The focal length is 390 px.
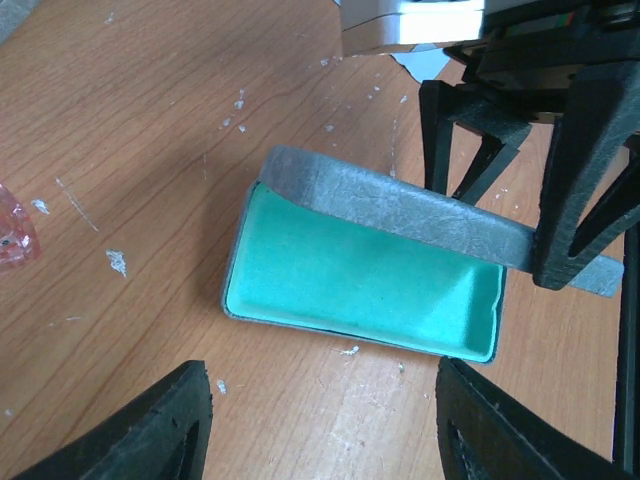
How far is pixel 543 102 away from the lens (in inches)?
6.44

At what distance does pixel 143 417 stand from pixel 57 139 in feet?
0.530

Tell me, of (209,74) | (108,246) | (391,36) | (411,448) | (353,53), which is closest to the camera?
(391,36)

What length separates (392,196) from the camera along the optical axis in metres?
0.124

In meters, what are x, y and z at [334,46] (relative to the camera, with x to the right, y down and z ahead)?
(0.013, -0.142, 0.284)

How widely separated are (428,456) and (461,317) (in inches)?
3.09

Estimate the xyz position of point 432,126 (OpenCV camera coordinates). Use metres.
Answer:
(0.056, -0.056, 0.189)

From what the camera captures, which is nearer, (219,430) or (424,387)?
(219,430)

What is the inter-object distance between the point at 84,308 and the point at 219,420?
73mm

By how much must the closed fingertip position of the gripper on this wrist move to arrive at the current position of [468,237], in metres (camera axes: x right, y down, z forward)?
(0.053, -0.036, 0.045)

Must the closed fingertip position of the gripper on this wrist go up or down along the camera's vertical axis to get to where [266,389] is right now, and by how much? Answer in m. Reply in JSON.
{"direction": "down", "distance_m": 0.033}

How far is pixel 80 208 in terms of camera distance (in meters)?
0.171

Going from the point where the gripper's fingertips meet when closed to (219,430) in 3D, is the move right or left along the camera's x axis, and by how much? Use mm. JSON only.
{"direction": "left", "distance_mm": 42}

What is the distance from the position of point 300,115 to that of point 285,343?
14.1 centimetres

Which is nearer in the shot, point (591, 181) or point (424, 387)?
point (591, 181)

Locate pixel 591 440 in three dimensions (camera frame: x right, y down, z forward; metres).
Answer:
(0.184, 0.133, 0.259)

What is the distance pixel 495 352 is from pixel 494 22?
171 millimetres

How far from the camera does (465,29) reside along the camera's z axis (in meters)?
0.136

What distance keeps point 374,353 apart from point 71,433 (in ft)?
0.457

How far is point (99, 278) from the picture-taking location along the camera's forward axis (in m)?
0.164

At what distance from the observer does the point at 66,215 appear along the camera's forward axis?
0.548ft

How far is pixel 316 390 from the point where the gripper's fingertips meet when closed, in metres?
0.101

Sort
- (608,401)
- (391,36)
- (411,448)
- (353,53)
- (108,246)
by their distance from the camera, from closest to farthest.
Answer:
(391,36) < (353,53) < (108,246) < (411,448) < (608,401)

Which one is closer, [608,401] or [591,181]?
[591,181]

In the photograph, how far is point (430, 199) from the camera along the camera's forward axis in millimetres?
130

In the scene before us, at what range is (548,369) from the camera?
26.4cm

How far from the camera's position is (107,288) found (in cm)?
16.5
